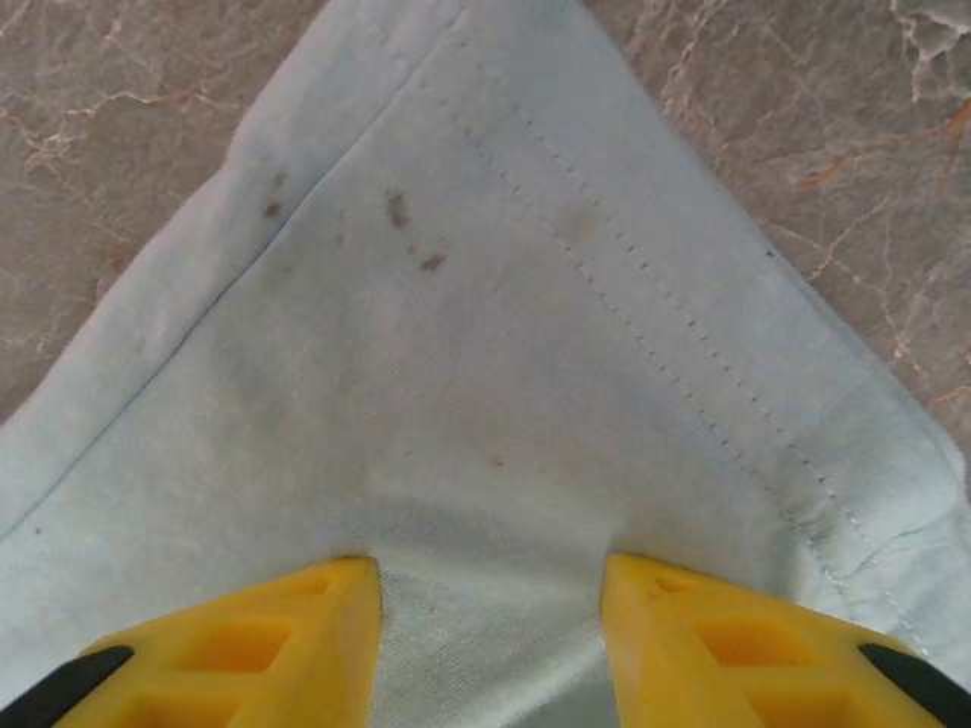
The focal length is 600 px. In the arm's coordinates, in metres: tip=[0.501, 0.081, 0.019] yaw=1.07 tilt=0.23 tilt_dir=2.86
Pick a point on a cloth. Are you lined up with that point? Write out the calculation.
Cloth: at (463, 334)
Going straight down, the gripper lands at: (494, 582)
Gap right in the image: about -0.005 m
Gap up in the image: about 0.040 m
Image right, in the arm's axes = (cos(yaw), sin(yaw)) = (cos(1.07), sin(1.07)) = (0.480, 0.877)
Image up, in the arm's axes = (-sin(yaw), cos(yaw)) = (-0.877, 0.480)
Move = gap right * image right + gap up * image up = -0.005 * (0.480, 0.877) + 0.040 * (-0.877, 0.480) = (-0.037, 0.015) m
New position = tip + move = (0.501, 0.081) + (-0.037, 0.015) = (0.464, 0.096) m
Distance to move = sqrt((-0.037)^2 + 0.015^2) = 0.040 m
Lined up (within 0.02 m)? 0.040 >= 0.02, so no
